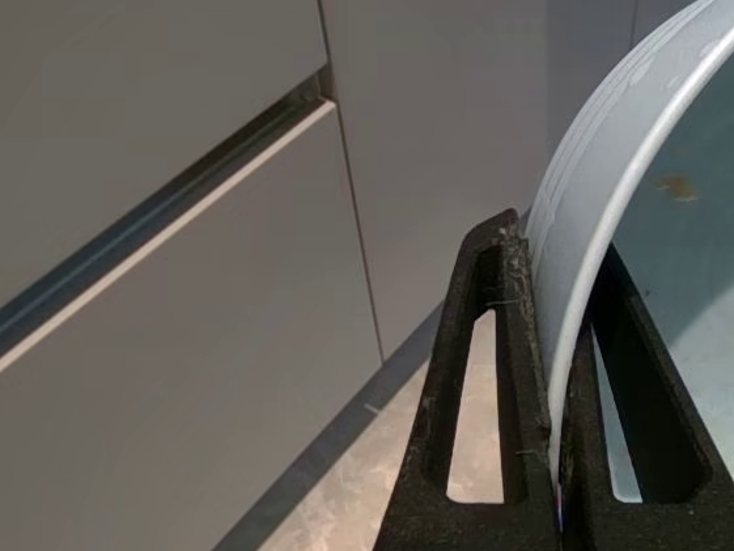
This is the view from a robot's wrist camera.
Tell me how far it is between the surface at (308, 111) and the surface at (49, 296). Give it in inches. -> Approximately 8.2 in.
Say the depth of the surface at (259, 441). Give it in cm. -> It's roughly 70.9 cm from the lens.
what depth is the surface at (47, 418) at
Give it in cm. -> The surface at (47, 418) sits about 51.6 cm away.
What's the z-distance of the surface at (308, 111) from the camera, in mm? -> Close to 596 mm.
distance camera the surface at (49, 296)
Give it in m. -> It's 0.496 m away.
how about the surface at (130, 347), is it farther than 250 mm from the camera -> Yes
